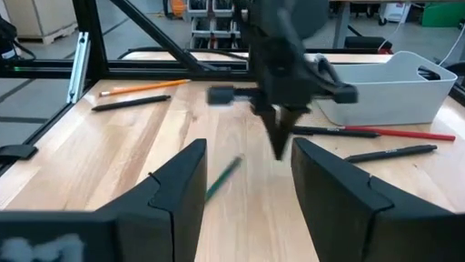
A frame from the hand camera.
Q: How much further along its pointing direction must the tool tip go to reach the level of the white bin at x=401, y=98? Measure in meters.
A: Close to 0.327 m.
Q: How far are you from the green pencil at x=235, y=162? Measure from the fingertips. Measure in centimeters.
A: Approximately 30.4 cm.
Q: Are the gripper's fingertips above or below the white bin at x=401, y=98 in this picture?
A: In the picture, the gripper's fingertips are below the white bin at x=401, y=98.
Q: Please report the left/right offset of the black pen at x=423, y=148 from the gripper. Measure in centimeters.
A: Estimate: 28.0 cm right.
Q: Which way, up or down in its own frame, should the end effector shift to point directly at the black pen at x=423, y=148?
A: Move the gripper down.
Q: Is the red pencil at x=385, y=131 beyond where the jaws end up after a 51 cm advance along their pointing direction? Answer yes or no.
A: No.
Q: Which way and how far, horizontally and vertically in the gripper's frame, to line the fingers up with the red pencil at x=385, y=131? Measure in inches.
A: Move 9.7 in right and 5.9 in down.
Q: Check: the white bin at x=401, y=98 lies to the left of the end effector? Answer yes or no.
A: No.
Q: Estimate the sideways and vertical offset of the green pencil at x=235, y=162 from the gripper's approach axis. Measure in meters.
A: Go 0.010 m right and 0.167 m down.
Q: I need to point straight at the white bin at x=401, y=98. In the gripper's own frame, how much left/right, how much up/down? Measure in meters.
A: It's 0.269 m right and 0.101 m down.
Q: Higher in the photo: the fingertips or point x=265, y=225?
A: The fingertips are higher in the photo.
